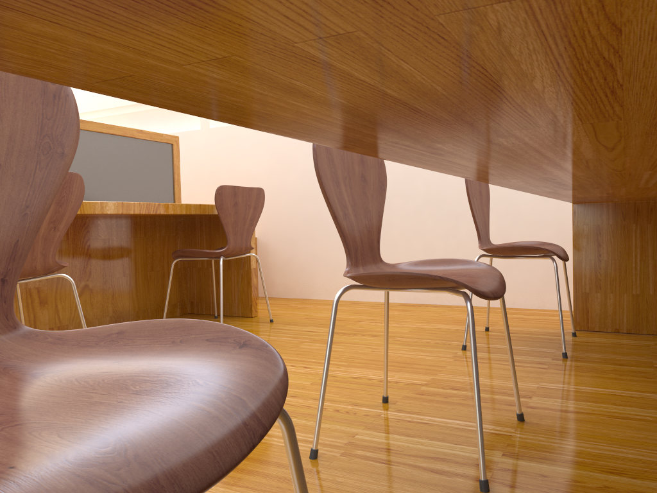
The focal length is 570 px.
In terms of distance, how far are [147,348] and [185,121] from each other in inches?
164

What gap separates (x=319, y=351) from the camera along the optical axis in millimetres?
2224

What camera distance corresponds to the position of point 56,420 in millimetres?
401

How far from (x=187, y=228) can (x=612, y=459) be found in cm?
257

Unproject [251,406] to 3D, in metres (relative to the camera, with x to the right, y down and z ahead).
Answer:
(-0.06, 0.12, 0.44)

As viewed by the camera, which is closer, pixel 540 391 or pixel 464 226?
pixel 540 391

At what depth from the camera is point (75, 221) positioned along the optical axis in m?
2.61

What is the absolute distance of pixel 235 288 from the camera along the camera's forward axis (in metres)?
3.12

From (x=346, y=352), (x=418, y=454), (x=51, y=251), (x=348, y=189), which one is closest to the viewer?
(x=418, y=454)

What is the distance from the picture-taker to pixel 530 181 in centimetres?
93

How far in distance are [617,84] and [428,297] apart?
10.5 feet

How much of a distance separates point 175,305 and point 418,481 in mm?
2341

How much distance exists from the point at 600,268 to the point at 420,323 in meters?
0.84

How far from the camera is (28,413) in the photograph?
0.42 meters

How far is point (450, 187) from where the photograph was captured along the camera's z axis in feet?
10.9

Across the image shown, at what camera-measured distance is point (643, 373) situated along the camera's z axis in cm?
180

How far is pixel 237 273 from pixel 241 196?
1.90ft

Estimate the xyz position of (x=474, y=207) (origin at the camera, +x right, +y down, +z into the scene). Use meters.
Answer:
(0.58, -0.16, 2.24)

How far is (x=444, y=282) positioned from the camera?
1.10 m

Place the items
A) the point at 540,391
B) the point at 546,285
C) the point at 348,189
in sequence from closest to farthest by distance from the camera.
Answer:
the point at 348,189, the point at 540,391, the point at 546,285

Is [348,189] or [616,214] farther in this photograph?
[616,214]

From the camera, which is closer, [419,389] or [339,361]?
[419,389]

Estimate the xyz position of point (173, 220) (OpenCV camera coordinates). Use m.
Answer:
(-0.87, -0.15, 3.18)
